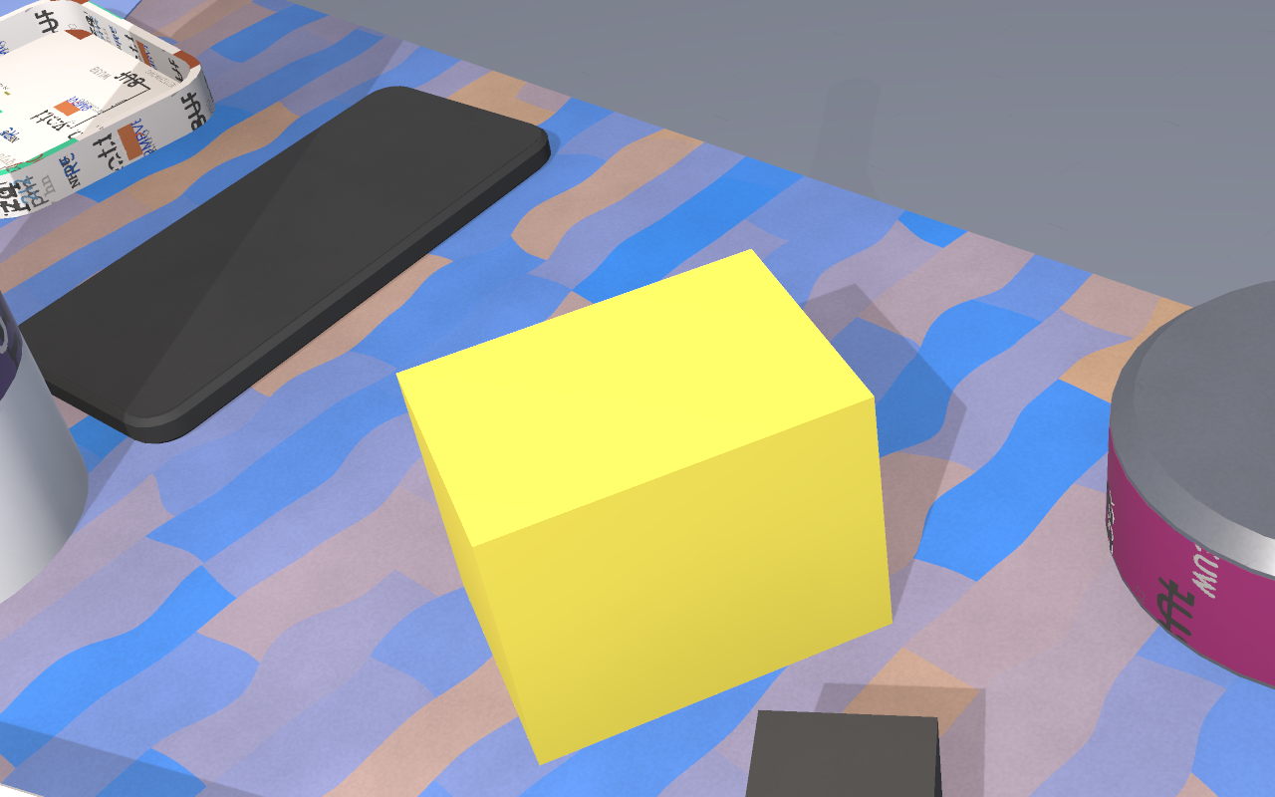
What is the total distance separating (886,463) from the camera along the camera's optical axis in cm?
34.5

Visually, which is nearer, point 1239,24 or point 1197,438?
point 1197,438

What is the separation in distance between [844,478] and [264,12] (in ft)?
1.186

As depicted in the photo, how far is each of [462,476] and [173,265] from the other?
190 mm

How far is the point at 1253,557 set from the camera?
0.878 feet

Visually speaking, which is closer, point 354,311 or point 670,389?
point 670,389

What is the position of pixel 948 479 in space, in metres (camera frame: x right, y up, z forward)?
(0.065, -0.017, 0.339)

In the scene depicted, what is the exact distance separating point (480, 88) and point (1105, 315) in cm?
21.6

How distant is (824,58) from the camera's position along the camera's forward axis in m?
2.172

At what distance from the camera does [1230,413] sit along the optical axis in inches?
11.43

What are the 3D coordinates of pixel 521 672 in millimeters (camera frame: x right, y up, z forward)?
(-20, -47, 283)

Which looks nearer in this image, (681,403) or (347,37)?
(681,403)

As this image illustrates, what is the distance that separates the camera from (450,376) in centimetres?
29.8

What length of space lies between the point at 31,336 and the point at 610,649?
209 mm

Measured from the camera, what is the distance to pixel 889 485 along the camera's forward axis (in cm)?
34.0

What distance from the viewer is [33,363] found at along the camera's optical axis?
0.364 metres

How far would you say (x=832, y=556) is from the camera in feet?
0.966

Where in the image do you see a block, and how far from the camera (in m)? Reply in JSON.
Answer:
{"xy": [655, 498], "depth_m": 0.271}
